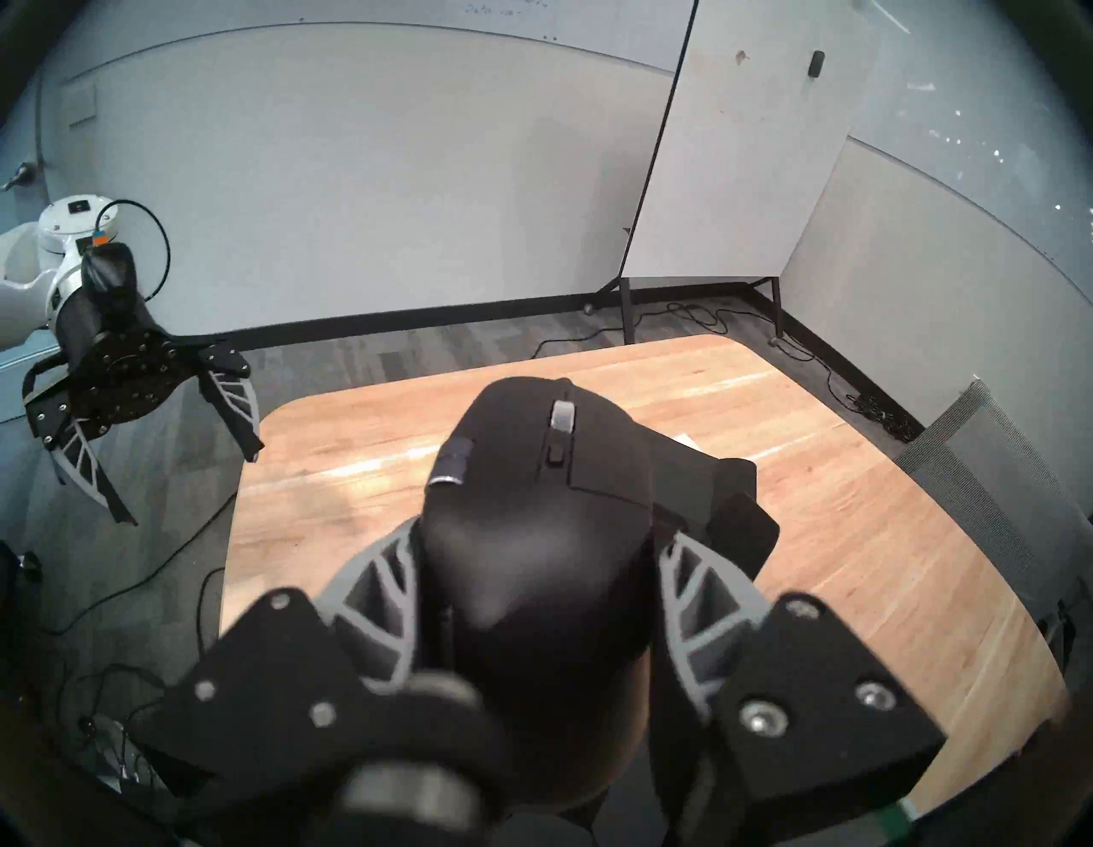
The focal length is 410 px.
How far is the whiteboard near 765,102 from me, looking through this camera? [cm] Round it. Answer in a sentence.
Seen from the camera, the whiteboard near 765,102 lies at a depth of 155 cm.
